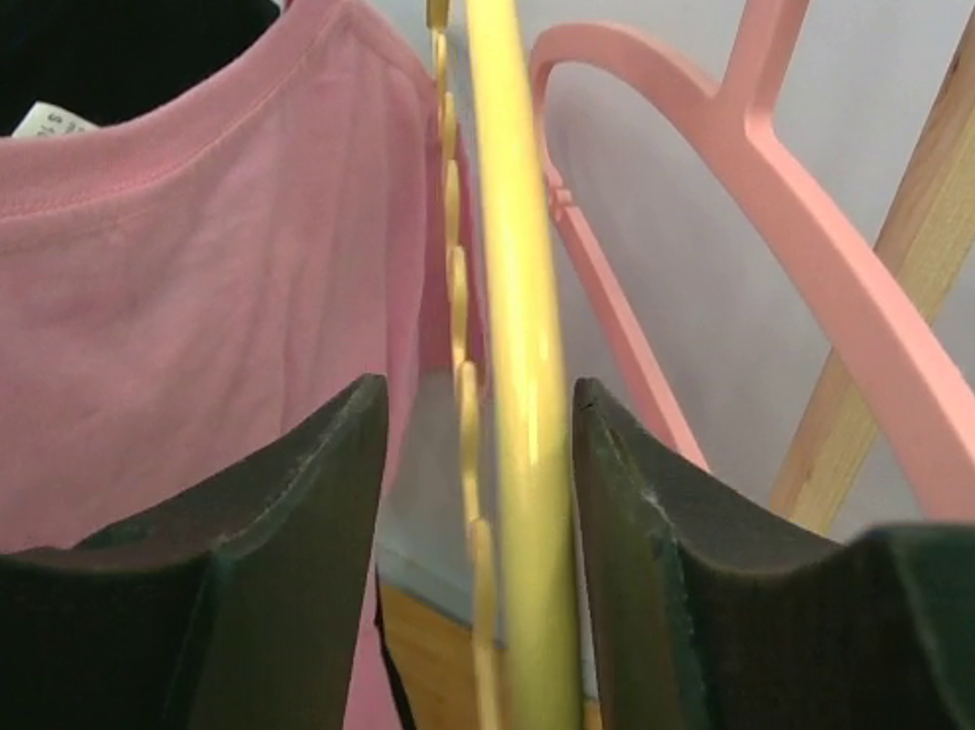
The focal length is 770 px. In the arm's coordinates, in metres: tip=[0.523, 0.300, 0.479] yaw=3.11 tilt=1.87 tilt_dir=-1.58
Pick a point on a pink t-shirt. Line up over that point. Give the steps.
Pink t-shirt: pixel (133, 300)
Spot straight below the gripper: (478, 397)
Gap right in the image ≈ -0.092 m
Gap up in the image ≈ 0.055 m
Image right, in the arm's axes = (cos(yaw), sin(yaw)) = (cos(3.11), sin(3.11)) = (-1.000, 0.032)
Image up, in the arm's axes = (-sin(yaw), cos(yaw)) = (-0.032, -1.000)
Move = gap right × image right + gap up × image up = -0.092 × (-1.000, 0.032) + 0.055 × (-0.032, -1.000) = (0.090, -0.058) m
Goal = tip + move = (0.523, 0.300) + (0.090, -0.058) = (0.613, 0.242) m
Length of the move = √(0.090² + (-0.058)²) = 0.107 m
Already lined up (within 0.02 m)? 0.107 ≥ 0.02, so no
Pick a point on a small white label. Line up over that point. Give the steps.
Small white label: pixel (46, 119)
Spot straight below the gripper: (478, 397)
Gap right in the image ≈ -0.113 m
Gap up in the image ≈ 0.070 m
Image right, in the arm's axes = (cos(yaw), sin(yaw)) = (cos(3.11), sin(3.11)) = (-1.000, 0.032)
Image up, in the arm's axes = (-sin(yaw), cos(yaw)) = (-0.032, -1.000)
Move = gap right × image right + gap up × image up = -0.113 × (-1.000, 0.032) + 0.070 × (-0.032, -1.000) = (0.111, -0.074) m
Goal = tip + move = (0.523, 0.300) + (0.111, -0.074) = (0.634, 0.226) m
Length of the move = √(0.111² + (-0.074)²) = 0.133 m
Already lined up (within 0.02 m)? 0.133 ≥ 0.02, so no
